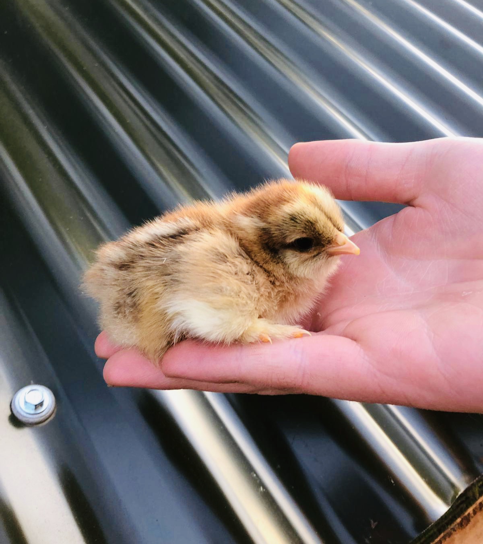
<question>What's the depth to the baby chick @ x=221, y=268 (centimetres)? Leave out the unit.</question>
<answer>22.3</answer>
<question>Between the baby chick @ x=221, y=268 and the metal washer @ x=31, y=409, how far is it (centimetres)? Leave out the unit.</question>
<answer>7.9</answer>
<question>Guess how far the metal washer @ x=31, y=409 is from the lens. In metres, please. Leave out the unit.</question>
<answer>0.233</answer>
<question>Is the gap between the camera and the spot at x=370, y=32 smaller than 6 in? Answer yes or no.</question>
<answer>No</answer>
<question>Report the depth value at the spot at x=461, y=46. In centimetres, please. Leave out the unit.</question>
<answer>32.6</answer>
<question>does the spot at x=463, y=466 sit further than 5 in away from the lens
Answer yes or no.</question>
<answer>Yes</answer>
